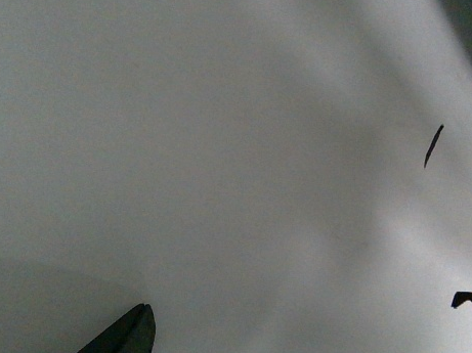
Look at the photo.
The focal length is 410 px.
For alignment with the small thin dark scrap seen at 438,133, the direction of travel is right.
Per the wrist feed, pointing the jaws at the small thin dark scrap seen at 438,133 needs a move up.
